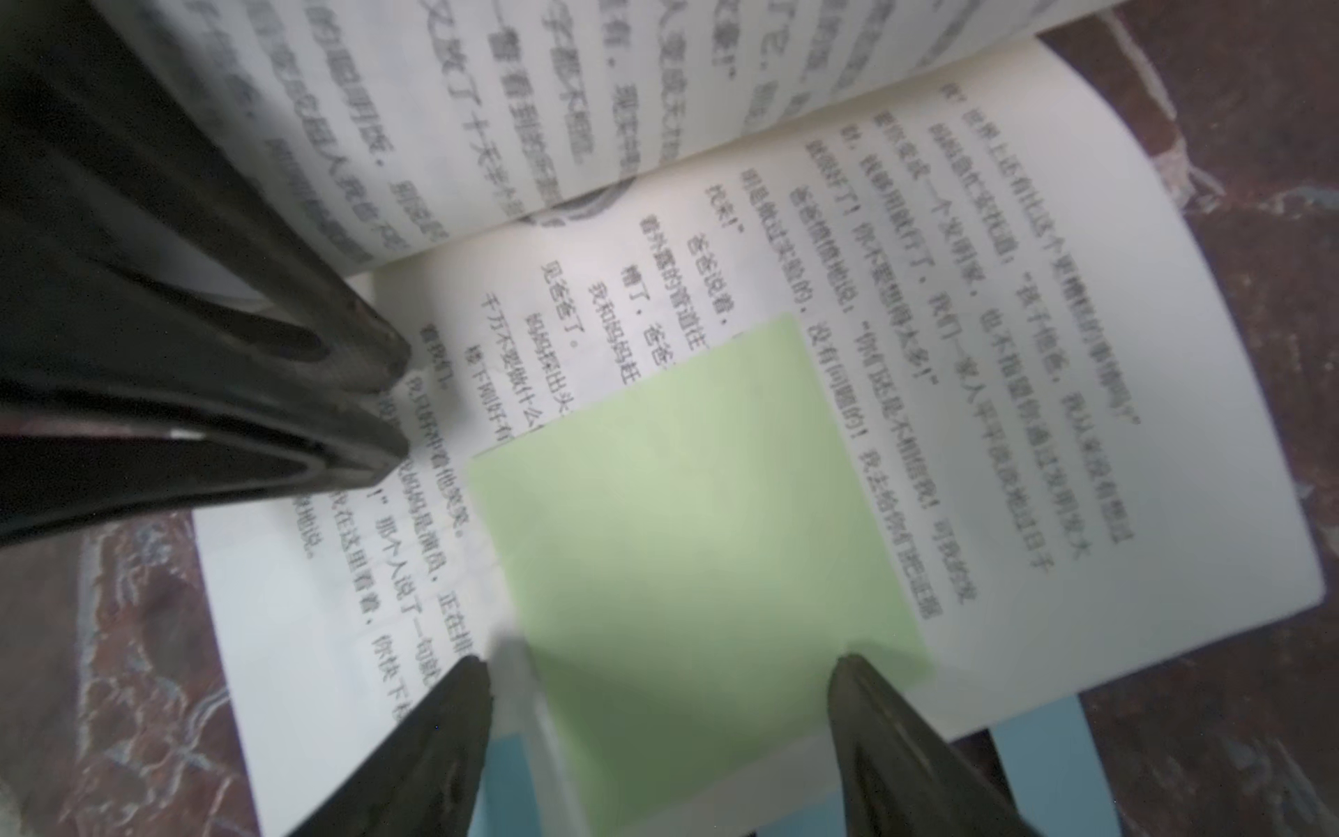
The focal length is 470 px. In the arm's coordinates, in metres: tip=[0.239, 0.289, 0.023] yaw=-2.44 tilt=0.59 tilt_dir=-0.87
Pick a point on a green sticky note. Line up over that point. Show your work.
Green sticky note: pixel (681, 521)
Spot straight below the gripper: (660, 658)
Error right in the picture ~ 0.004 m
Error up in the picture ~ 0.028 m
Picture right, in the arm's axes = (cos(yaw), sin(yaw)) = (cos(-2.44), sin(-2.44)) = (-0.764, -0.645)
Picture up, in the arm's axes = (-sin(yaw), cos(yaw)) = (0.645, -0.764)
Move = error right * picture right + error up * picture up = 0.004 * (-0.764, -0.645) + 0.028 * (0.645, -0.764) = (0.015, -0.024) m
Target = tip + move = (0.239, 0.289) + (0.015, -0.024) = (0.254, 0.265) m
Length of the move = sqrt(0.015**2 + (-0.024)**2) = 0.028 m
Lined up before moving (within 0.02 m)? 0.028 >= 0.02, so no
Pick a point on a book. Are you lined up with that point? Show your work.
Book: pixel (834, 390)
Spot straight below the gripper: (660, 658)
Error right in the picture ~ 0.038 m
Error up in the picture ~ 0.056 m
Picture right, in the arm's axes = (cos(yaw), sin(yaw)) = (cos(-2.44), sin(-2.44)) = (-0.764, -0.645)
Picture up, in the arm's axes = (-sin(yaw), cos(yaw)) = (0.645, -0.764)
Move = error right * picture right + error up * picture up = 0.038 * (-0.764, -0.645) + 0.056 * (0.645, -0.764) = (0.007, -0.067) m
Target = tip + move = (0.239, 0.289) + (0.007, -0.067) = (0.246, 0.222) m
Length of the move = sqrt(0.007**2 + (-0.067)**2) = 0.067 m
Lined up (within 0.02 m)? 0.067 >= 0.02, so no
